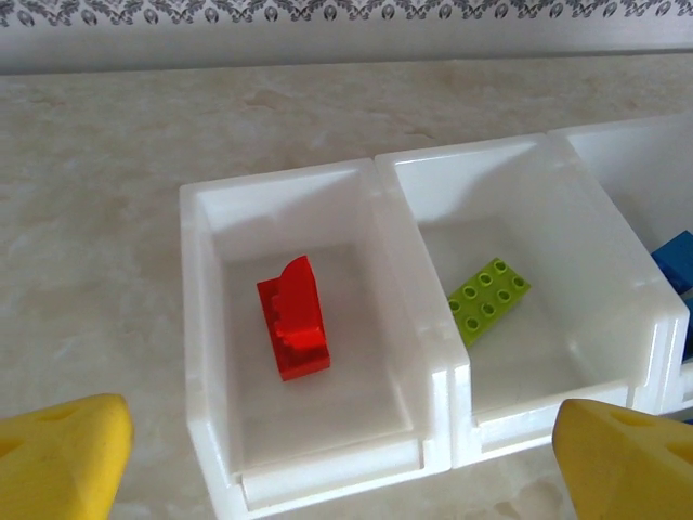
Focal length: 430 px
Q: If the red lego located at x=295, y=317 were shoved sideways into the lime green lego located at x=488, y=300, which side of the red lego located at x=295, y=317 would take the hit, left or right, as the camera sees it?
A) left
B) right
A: B
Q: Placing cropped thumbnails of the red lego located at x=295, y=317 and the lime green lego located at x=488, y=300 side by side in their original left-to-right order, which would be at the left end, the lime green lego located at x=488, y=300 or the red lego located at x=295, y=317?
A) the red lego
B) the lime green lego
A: A
